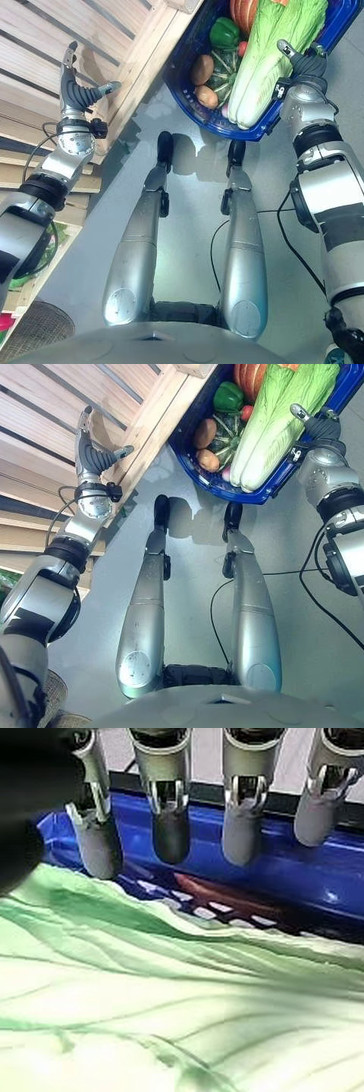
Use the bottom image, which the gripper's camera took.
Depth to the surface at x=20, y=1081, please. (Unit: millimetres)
150 mm.
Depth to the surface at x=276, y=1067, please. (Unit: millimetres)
118 mm.
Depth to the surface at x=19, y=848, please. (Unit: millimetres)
62 mm.
